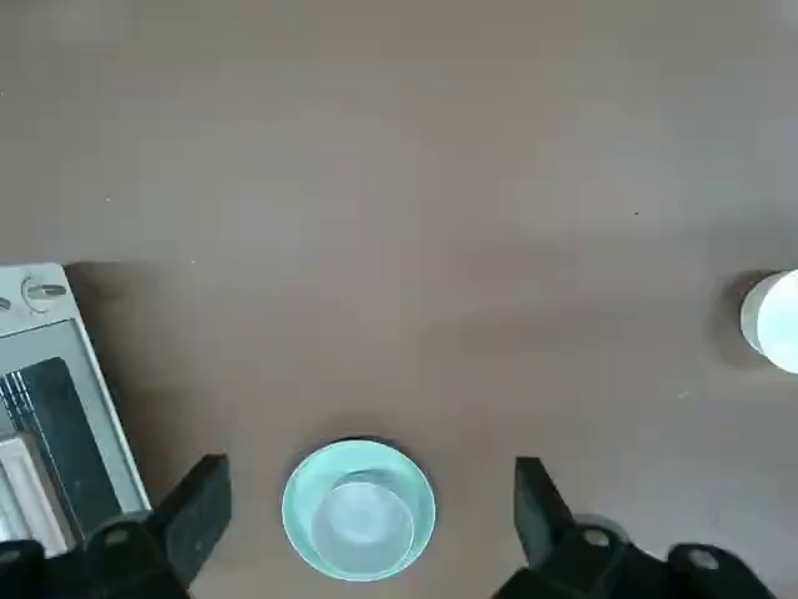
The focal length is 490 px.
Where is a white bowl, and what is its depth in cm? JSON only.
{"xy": [776, 321], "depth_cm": 53.3}
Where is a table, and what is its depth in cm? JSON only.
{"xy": [399, 164], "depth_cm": 54.4}
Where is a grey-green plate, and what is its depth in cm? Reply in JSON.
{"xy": [327, 469], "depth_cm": 58.8}
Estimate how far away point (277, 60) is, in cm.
53.2
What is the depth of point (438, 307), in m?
0.566
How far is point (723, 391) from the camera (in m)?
0.576
